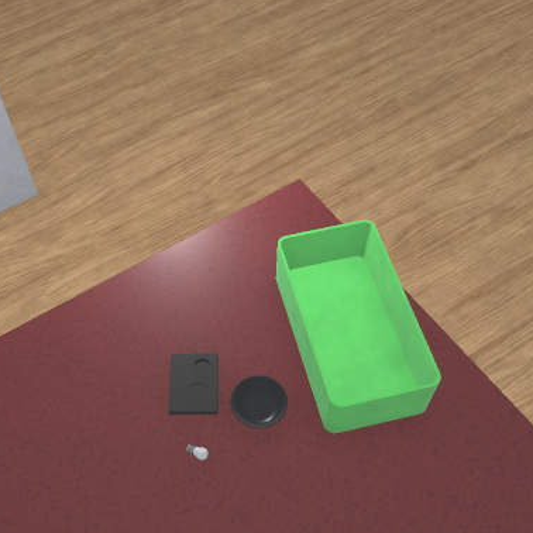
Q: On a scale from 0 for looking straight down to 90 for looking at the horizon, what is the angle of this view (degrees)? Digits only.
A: 35
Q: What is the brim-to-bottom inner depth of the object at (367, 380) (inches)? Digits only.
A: 3.8
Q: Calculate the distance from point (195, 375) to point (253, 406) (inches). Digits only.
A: 4.2
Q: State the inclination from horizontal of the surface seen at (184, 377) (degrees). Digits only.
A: 1
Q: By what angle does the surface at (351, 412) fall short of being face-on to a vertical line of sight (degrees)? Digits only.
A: 89
